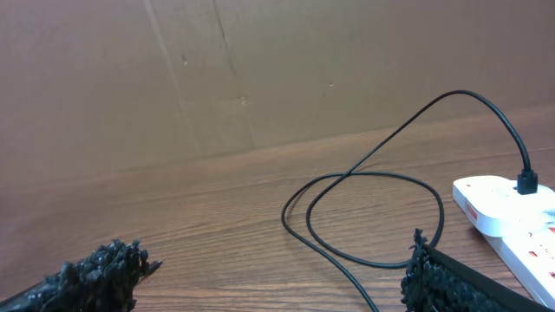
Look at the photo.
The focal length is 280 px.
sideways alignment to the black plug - Right: 229 mm.
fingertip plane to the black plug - 152 mm.
